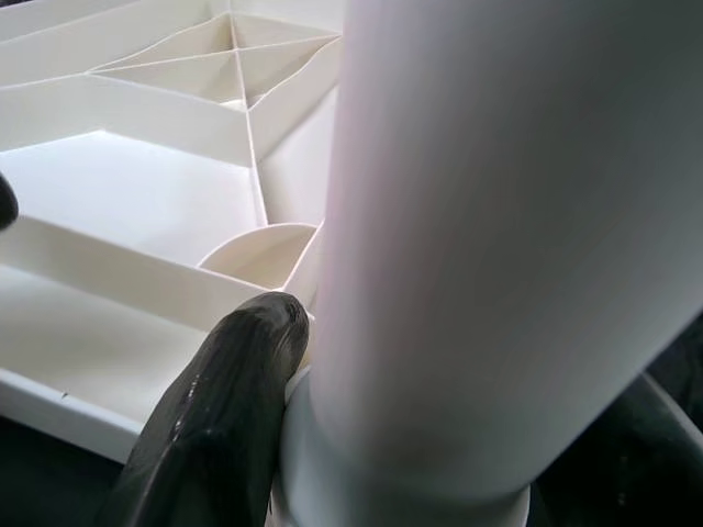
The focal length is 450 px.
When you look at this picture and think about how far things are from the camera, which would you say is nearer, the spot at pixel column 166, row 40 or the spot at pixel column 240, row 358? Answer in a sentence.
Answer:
Depth-wise, of the spot at pixel column 166, row 40 and the spot at pixel column 240, row 358, the nearer is the spot at pixel column 240, row 358.
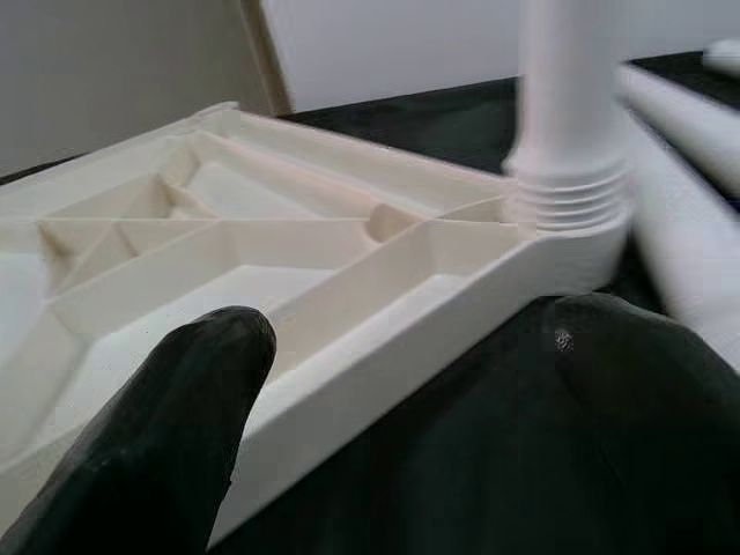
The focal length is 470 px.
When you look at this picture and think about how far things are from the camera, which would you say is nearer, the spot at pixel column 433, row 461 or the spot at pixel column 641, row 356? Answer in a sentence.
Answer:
Depth-wise, of the spot at pixel column 433, row 461 and the spot at pixel column 641, row 356, the nearer is the spot at pixel column 641, row 356.
